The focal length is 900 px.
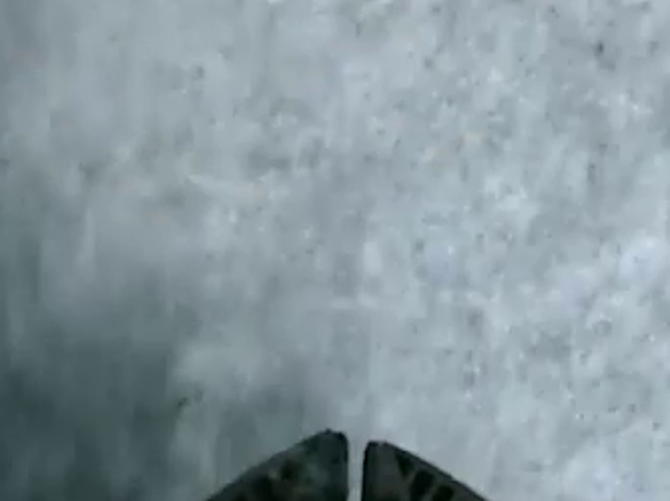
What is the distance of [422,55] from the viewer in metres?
0.14

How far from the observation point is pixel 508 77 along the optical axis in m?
0.14

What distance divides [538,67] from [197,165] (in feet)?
0.18

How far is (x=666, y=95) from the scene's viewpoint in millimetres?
143

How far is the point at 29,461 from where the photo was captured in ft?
0.43

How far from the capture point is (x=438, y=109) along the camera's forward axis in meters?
0.14

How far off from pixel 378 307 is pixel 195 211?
0.102 ft

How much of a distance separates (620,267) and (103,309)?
78 millimetres

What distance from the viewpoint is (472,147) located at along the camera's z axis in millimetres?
141

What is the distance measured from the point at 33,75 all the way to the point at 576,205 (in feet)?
0.28

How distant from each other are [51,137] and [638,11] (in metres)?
0.10

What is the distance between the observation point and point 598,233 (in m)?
0.14

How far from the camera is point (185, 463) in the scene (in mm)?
132

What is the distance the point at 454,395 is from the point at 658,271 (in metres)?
0.04

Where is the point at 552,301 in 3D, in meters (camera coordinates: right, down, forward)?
(0.033, 0.008, 0.136)

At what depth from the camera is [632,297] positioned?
136 millimetres

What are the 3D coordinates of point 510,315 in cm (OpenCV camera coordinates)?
(2.7, 1.0, 13.5)

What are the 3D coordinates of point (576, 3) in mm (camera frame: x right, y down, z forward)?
(39, -40, 146)
